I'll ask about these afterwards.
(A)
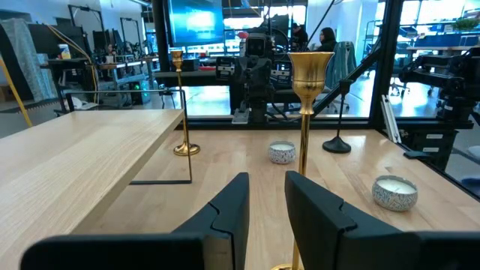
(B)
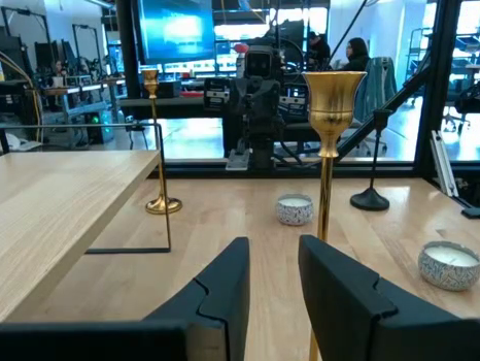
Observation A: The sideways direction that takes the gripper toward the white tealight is right.
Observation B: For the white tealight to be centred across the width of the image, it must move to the left.
